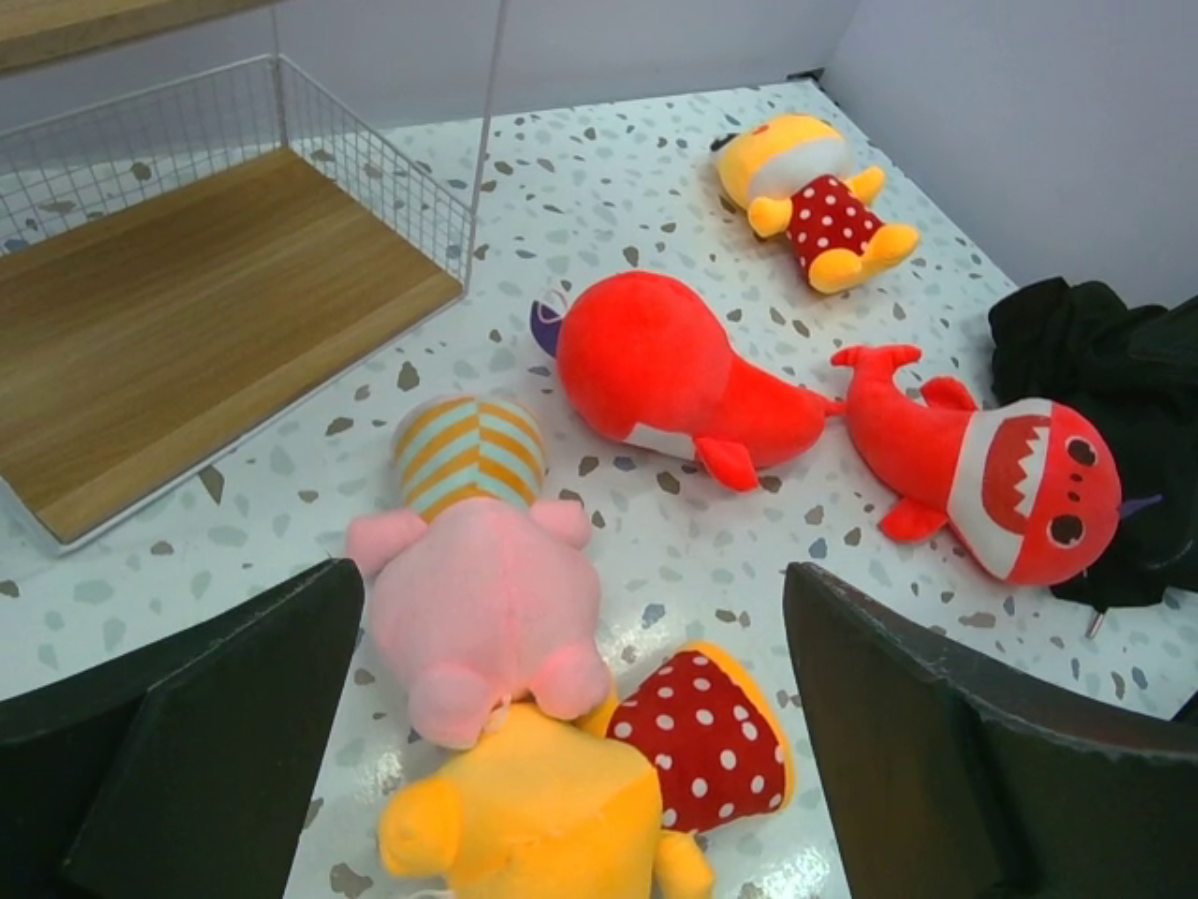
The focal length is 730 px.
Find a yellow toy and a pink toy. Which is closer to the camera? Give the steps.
Yellow toy: pixel (555, 810), depth ≈ 29.0 cm
Pink toy: pixel (483, 604), depth ≈ 32.8 cm
Compare the depths: 29.0 < 32.8
Closer: yellow toy
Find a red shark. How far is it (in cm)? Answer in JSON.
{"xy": [1021, 476], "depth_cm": 47.5}
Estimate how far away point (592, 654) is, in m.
0.347
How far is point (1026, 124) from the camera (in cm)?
74.3
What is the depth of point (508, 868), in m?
0.279
